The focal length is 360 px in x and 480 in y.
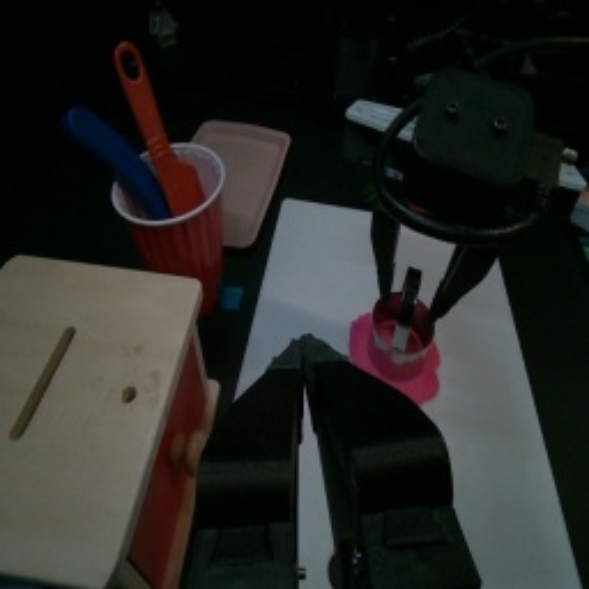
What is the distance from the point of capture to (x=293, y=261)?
414 mm

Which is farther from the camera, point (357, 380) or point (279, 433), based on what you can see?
point (357, 380)

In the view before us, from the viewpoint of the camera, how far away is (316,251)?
42.3 centimetres

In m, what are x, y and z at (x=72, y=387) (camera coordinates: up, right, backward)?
(-0.038, -0.128, -0.203)

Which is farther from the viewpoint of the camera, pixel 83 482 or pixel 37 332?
pixel 37 332

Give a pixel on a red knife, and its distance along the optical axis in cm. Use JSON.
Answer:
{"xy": [143, 104], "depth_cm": 30.9}

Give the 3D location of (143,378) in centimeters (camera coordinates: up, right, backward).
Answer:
(-3.4, -8.9, -20.8)

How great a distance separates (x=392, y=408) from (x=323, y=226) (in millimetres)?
371

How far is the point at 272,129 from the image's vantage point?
575 millimetres

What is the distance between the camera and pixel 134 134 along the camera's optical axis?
1.849ft

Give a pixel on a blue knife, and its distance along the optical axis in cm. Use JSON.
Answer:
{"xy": [104, 143], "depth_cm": 28.6}

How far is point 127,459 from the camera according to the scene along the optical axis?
18.3 cm

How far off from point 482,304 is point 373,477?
14.30 inches

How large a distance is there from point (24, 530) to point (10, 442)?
0.039 metres

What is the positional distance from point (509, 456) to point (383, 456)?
28.5cm

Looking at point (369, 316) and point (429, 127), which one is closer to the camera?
point (429, 127)

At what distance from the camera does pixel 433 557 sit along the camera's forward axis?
6.5 cm

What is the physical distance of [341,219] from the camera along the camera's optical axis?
453mm

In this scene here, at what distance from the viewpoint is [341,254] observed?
421 millimetres
